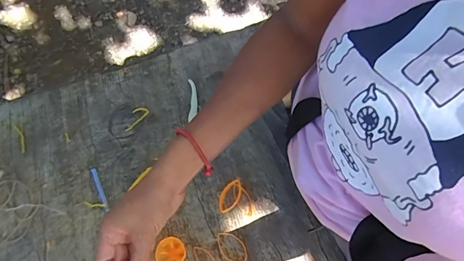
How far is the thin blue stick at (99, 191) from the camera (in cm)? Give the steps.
Edges: (92, 167), (107, 211)
Physical size ≈ 8.5 cm
Size in pixels = √((107 − 92)² + (211 − 167)²) = 46 px
Focal length ≈ 360 px
Depth = focal length × physical size / size in pixels = 360 × 8.5 / 46 = 66.5 cm
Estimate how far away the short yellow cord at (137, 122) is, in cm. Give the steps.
Edges: (125, 131), (149, 110)
Physical size ≈ 6.3 cm
Size in pixels = √((149 − 125)² + (131 − 110)²) = 32 px
Depth = focal length × physical size / size in pixels = 360 × 6.3 / 32 = 70.9 cm
